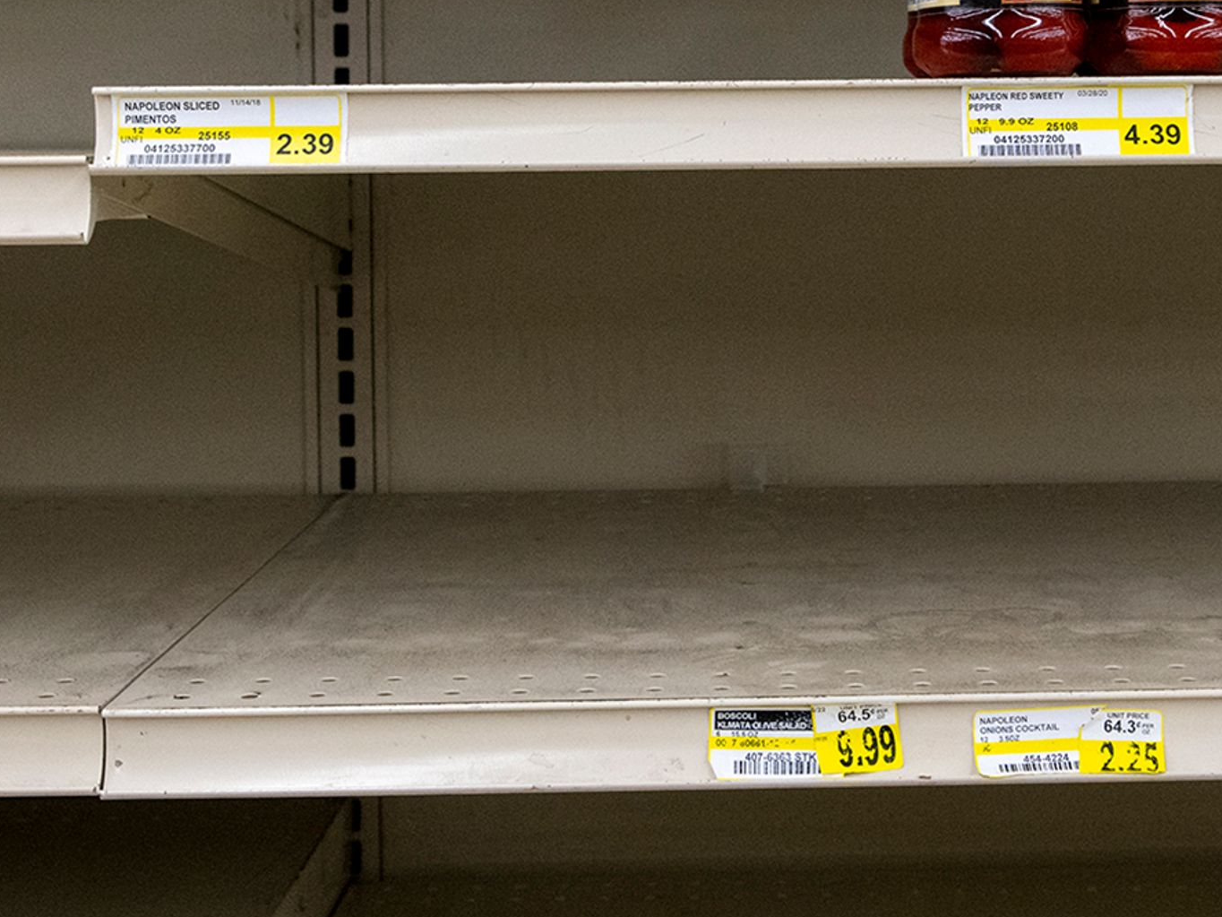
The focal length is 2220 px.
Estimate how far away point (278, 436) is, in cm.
113.5
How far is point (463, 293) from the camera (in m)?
1.14
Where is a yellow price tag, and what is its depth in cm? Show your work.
Pixel: (226, 132)
Endpoints: (101, 146), (339, 128)
Size in the image = √((339 - 101)² + (146 - 128)²) = 239 px
True size ≈ 8.2 cm
Depth = focal length × true size / size in the image = 2220 × 8.2 / 239 = 76.2 cm
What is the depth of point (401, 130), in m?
0.77
